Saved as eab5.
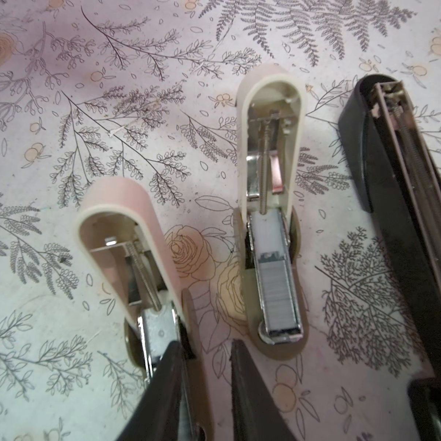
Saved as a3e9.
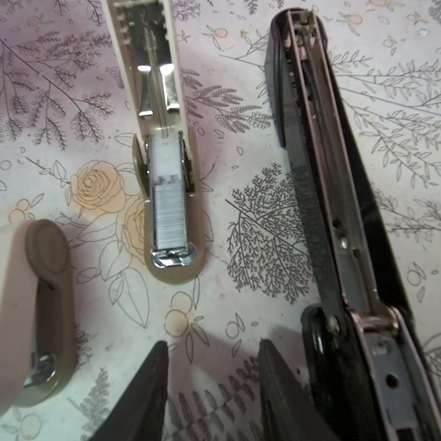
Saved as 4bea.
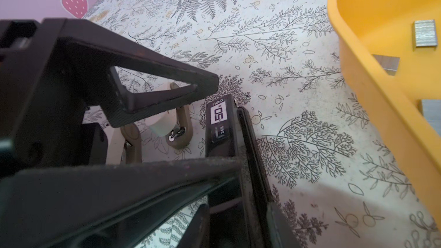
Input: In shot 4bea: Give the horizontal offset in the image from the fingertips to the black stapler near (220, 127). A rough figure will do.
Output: 1 cm left
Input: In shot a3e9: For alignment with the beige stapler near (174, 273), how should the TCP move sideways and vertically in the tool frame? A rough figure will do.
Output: 2 cm left / 2 cm up
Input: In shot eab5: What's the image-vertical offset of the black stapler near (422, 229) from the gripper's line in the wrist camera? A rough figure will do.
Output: 4 cm up
